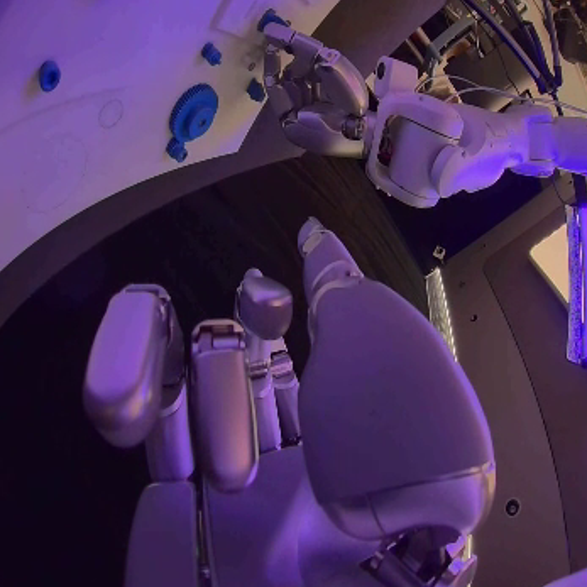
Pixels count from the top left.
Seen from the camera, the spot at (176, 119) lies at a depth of 7.9 in.
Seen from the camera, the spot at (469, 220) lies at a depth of 87.5 in.
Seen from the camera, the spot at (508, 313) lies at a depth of 54.0 in.
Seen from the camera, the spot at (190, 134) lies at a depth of 8.8 in.
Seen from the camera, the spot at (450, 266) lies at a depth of 93.3 in.
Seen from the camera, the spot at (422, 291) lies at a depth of 95.8 in.
